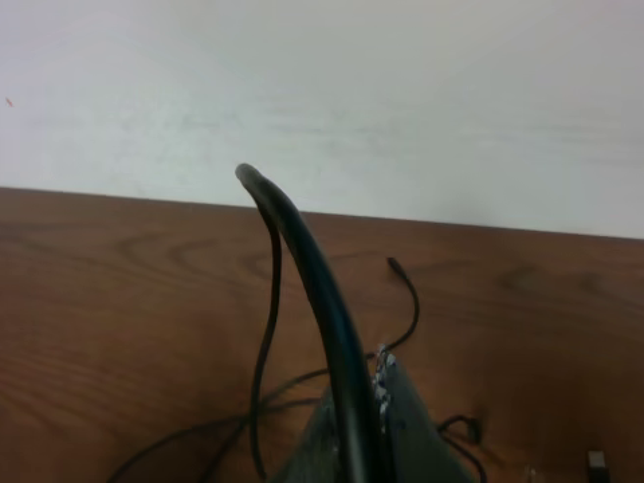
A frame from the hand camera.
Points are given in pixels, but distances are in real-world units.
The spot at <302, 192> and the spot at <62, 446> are 397 mm apart.
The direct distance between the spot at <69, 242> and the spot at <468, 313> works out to 582 mm.
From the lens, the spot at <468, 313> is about 488 mm away.
